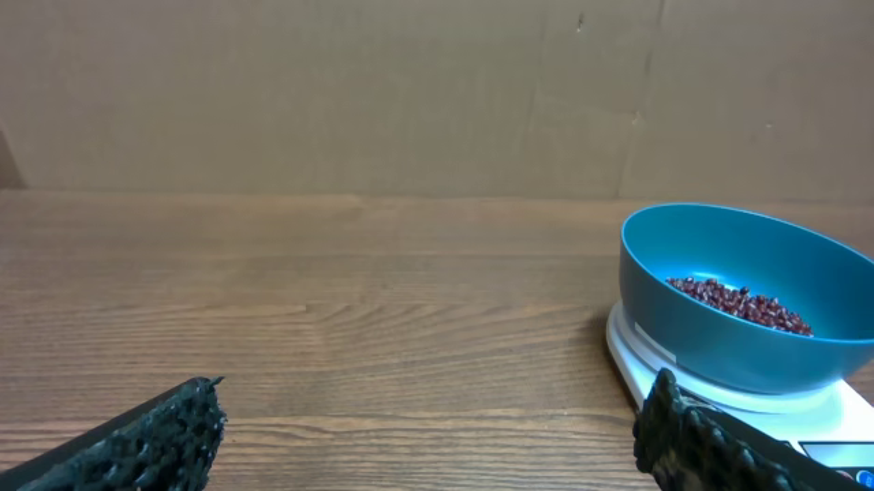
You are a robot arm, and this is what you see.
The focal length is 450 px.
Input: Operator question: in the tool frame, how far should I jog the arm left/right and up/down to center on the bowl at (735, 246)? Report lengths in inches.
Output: 9.8 inches right / 3.5 inches down
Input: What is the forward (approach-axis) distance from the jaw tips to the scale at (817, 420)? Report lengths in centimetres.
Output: 13.2 centimetres
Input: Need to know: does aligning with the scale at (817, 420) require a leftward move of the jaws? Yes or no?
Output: no
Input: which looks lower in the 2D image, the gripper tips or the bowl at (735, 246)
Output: the gripper tips
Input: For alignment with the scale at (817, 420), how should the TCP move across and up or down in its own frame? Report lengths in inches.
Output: 9.5 inches right / 5.9 inches down
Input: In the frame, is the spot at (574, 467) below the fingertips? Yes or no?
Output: yes
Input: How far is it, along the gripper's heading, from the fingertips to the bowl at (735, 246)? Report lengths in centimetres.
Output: 26.1 centimetres
